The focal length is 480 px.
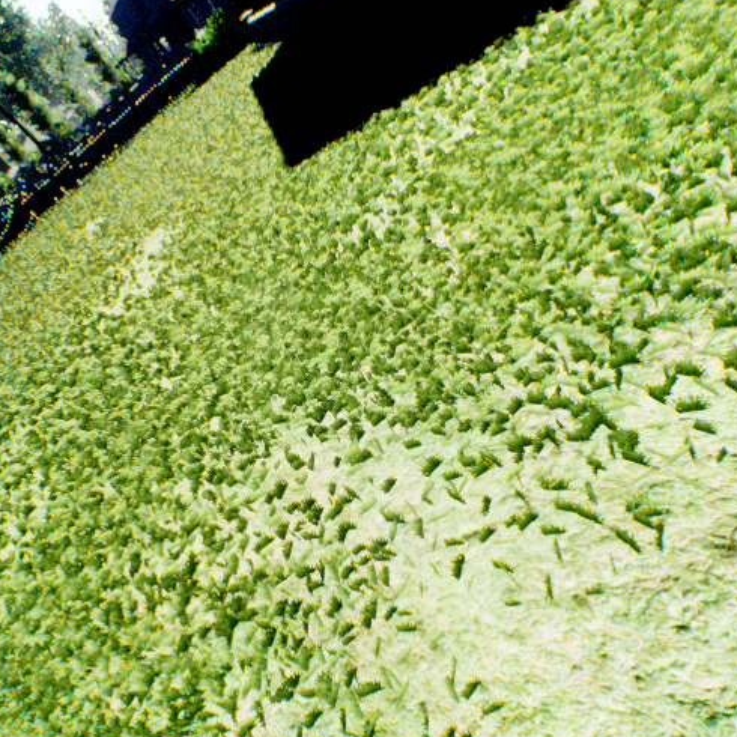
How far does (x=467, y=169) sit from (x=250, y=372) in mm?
2401

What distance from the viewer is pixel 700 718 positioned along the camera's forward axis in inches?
56.5

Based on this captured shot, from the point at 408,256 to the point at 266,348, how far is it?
133 cm

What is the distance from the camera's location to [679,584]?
5.55ft

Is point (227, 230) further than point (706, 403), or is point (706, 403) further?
point (227, 230)

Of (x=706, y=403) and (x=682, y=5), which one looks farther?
(x=682, y=5)

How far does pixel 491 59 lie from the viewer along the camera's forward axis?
5.44 meters

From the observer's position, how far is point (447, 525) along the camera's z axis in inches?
86.1

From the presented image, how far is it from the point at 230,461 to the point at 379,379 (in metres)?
1.19

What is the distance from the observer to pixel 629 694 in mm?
1534

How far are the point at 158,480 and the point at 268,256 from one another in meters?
2.69

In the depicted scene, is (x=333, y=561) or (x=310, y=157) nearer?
(x=333, y=561)

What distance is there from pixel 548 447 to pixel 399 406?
2.78ft

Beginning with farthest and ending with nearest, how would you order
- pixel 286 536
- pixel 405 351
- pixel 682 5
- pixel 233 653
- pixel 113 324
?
pixel 113 324 → pixel 682 5 → pixel 405 351 → pixel 286 536 → pixel 233 653

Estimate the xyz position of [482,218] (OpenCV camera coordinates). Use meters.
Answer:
(0.79, -1.05, 3.57)

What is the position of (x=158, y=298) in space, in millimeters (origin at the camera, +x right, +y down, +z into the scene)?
(-2708, -889, 6006)

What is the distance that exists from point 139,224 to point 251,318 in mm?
6536

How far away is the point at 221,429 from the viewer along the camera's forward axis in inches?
137

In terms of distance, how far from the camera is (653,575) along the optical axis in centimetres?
174

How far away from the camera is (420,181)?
4.55 metres

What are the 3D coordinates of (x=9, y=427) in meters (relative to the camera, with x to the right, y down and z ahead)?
(-4.54, 0.75, 5.65)

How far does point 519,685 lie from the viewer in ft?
5.47

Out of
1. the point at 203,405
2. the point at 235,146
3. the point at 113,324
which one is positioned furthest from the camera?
the point at 235,146
